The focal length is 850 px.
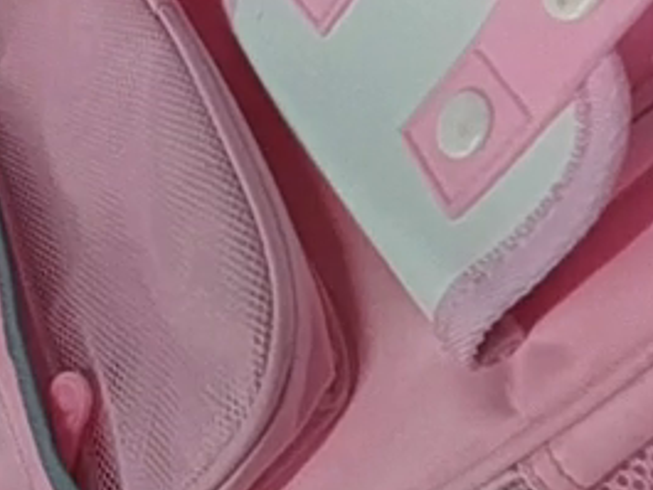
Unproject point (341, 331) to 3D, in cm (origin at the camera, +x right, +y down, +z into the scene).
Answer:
(0.3, 1.9, 18.9)

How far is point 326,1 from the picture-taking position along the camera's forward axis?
18.7 cm

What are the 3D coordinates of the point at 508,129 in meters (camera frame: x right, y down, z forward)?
(0.033, -0.021, 0.150)

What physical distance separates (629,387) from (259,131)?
0.114 meters

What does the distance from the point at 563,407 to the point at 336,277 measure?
0.062 meters

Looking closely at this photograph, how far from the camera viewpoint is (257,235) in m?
0.186

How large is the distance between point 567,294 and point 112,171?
13.1 cm

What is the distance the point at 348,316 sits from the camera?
19.0cm

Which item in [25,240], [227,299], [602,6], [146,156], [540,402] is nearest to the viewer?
[602,6]

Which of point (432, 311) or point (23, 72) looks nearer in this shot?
point (432, 311)

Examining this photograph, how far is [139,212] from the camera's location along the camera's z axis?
0.218m

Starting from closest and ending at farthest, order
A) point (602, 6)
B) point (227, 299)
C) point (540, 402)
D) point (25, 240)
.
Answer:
point (602, 6) < point (540, 402) < point (227, 299) < point (25, 240)

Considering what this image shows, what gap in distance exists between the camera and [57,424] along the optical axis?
0.218 metres

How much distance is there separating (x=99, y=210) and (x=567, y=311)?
0.134m

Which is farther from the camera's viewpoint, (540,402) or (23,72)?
(23,72)

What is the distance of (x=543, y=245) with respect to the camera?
0.145 m

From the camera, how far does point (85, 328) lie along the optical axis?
22.5 cm

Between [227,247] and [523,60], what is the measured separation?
3.10 inches

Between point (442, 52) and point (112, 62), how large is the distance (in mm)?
115

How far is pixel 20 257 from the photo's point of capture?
252mm

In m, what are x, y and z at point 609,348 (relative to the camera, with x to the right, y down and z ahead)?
(0.053, 0.019, 0.152)

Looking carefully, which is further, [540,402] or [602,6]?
[540,402]

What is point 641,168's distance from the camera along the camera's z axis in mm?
147
